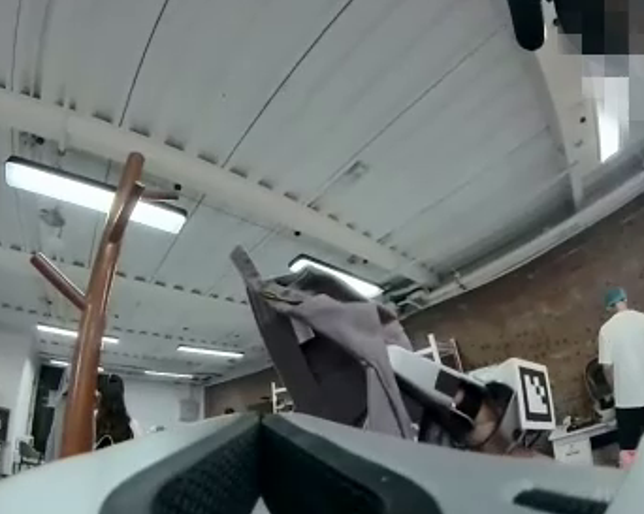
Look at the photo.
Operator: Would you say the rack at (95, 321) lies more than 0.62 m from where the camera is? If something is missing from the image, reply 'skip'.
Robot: Nope.
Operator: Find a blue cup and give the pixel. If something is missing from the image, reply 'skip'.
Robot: skip
